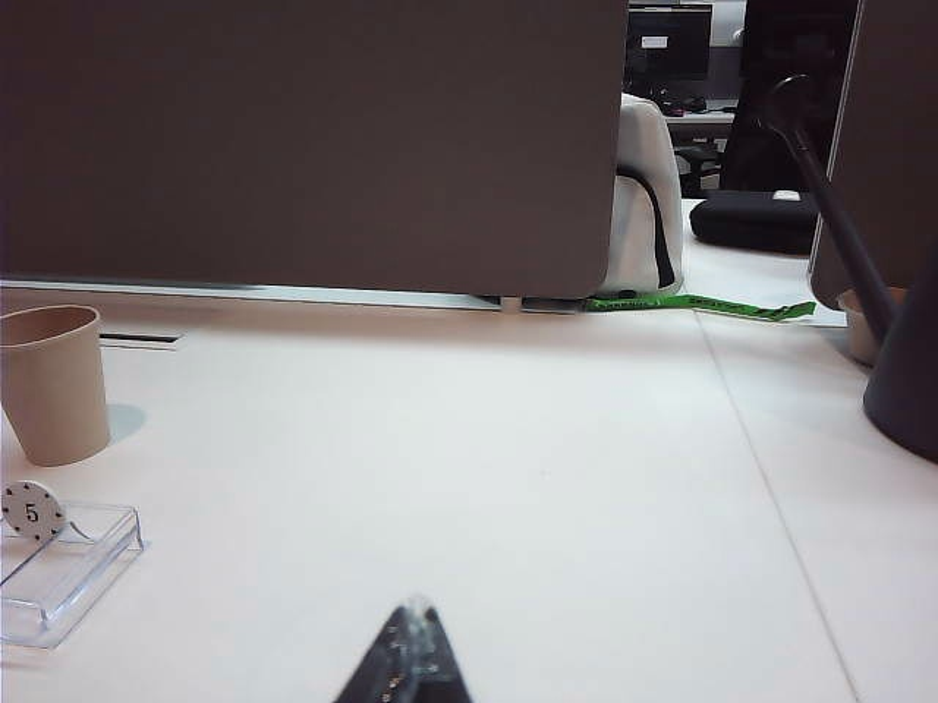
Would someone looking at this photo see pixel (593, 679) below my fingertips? yes
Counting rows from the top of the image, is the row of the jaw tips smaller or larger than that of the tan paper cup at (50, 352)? larger
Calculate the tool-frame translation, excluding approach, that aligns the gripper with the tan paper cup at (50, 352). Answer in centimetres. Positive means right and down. -27, 14
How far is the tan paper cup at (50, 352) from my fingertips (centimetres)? 42
